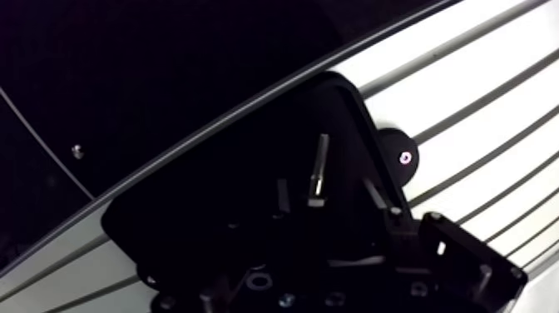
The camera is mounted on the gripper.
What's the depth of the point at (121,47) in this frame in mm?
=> 173 mm
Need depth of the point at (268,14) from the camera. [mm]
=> 168 mm
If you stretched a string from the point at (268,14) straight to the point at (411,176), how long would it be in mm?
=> 139 mm
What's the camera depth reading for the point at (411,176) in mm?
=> 202 mm
